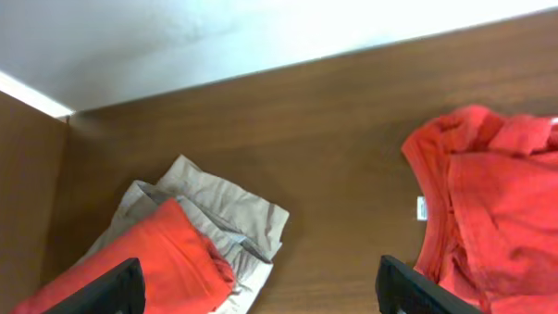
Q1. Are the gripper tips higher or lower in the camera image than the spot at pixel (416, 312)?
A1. higher

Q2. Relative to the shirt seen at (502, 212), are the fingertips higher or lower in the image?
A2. lower

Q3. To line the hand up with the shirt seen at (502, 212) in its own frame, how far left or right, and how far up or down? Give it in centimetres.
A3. right by 30.1 cm, then down by 14.5 cm

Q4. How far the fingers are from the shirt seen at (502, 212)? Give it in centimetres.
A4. approx. 41.2 cm

